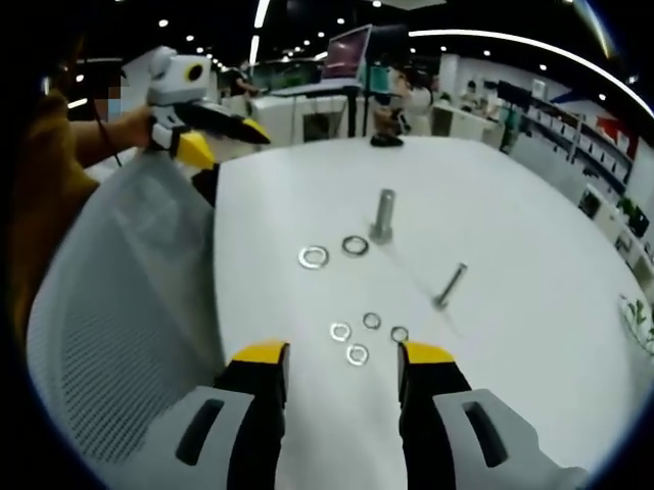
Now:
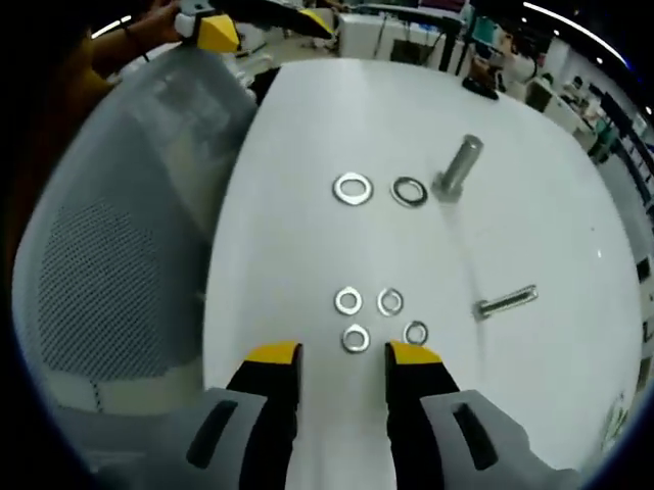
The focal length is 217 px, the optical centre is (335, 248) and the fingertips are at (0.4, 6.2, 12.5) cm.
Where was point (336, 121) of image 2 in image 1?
[282, 209]
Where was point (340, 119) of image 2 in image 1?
[284, 206]
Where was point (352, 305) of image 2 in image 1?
[344, 333]
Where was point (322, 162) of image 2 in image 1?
[283, 244]
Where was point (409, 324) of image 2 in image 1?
[390, 331]
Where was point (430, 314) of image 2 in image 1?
[403, 319]
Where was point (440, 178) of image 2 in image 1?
[373, 227]
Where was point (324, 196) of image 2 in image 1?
[293, 269]
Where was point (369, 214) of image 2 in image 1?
[331, 272]
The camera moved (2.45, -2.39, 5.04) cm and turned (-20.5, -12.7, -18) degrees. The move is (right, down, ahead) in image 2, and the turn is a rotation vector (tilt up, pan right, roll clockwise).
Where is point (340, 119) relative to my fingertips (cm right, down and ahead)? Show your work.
Match in image 1: (284, 206)
Lens distortion: too large to triangulate
Depth by eye ~ 23.2 cm
Right of the camera ~ 0.7 cm
Down from the camera ~ -15.8 cm
Offset = (right, down, depth) - fingertips = (0.7, -15.8, 23.2) - (0.4, 6.2, 12.5) = (0.3, -22.0, 10.7) cm
Between the fingers? no
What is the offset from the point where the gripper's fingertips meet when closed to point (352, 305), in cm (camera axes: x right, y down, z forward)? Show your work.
Match in image 1: (344, 333)
Lens distortion: too large to triangulate
Depth by eye ~ 14.1 cm
Right of the camera = (x - centre x) * depth / focal length = (352 - 335) * 14.1 / 217 = 1.1 cm
Down from the camera = (y - centre y) * depth / focal length = (305 - 248) * 14.1 / 217 = 3.7 cm
Offset = (right, down, depth) - fingertips = (1.1, 3.7, 14.1) - (0.4, 6.2, 12.5) = (0.7, -2.5, 1.6) cm
Between the fingers? no
